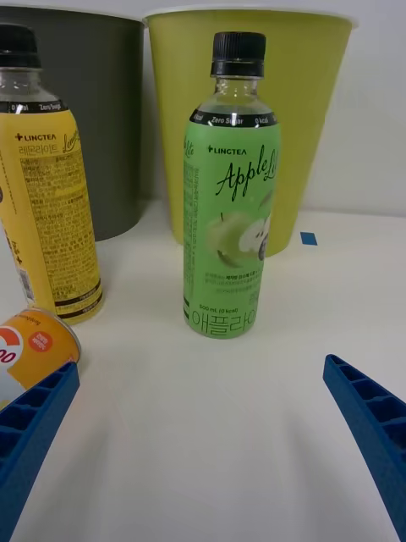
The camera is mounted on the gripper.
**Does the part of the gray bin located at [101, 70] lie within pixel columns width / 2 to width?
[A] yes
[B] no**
[B]

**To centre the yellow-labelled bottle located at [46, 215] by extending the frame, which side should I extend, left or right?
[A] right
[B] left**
[B]

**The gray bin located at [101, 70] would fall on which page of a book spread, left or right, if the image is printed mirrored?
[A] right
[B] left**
[A]

